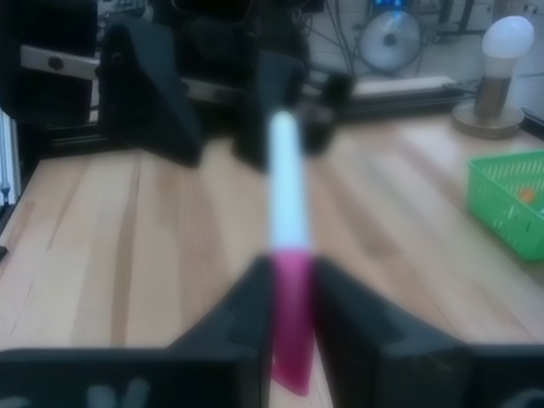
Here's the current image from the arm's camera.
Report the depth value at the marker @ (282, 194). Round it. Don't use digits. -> twelve centimetres
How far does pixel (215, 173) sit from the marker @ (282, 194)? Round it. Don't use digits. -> thirty-eight centimetres
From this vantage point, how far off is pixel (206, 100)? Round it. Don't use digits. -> twenty-one centimetres
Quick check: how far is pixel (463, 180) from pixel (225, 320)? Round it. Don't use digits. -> forty-seven centimetres
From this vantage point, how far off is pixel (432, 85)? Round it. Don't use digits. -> seventy-five centimetres
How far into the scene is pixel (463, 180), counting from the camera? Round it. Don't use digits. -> forty-seven centimetres
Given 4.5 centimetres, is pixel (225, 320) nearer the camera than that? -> no
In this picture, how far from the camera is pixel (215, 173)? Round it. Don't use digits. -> forty-eight centimetres
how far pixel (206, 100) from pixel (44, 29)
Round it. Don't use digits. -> eight centimetres
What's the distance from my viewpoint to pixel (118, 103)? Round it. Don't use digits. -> seventeen centimetres
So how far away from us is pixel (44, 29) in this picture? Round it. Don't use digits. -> sixteen centimetres
